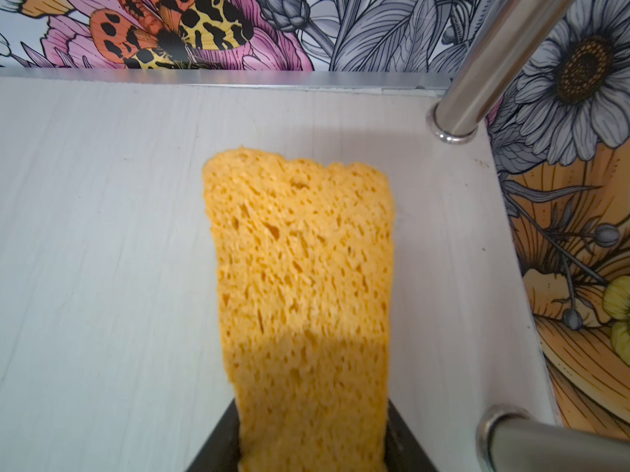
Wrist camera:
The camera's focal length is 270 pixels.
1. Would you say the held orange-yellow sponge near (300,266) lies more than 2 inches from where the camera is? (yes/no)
Yes.
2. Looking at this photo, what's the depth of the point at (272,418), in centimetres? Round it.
About 6 centimetres.
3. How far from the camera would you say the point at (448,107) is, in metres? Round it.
About 0.16 metres.
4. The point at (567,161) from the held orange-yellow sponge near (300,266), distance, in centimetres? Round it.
About 26 centimetres.
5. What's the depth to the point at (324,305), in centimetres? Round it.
About 7 centimetres.
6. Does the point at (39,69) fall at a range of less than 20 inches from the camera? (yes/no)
Yes.
